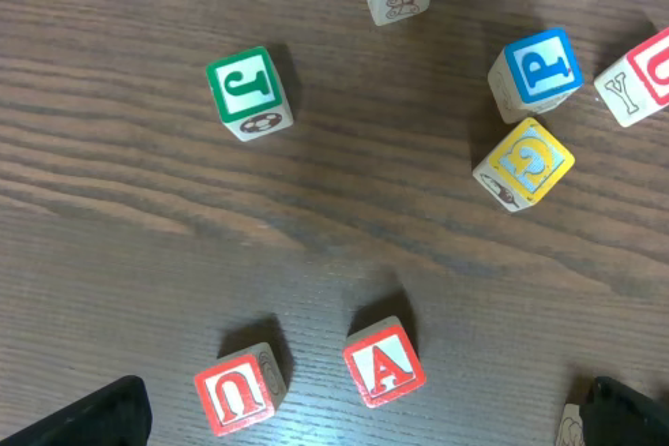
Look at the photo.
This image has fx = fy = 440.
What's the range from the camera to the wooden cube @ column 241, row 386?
Roughly 7.9 in
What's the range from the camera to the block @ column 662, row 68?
Roughly 7.9 in
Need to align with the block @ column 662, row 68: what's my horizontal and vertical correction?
5.5 in right, 2.2 in up
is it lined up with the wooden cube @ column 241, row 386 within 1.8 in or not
No
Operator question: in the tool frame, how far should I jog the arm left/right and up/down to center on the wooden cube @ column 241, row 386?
2.1 in left, 2.9 in down
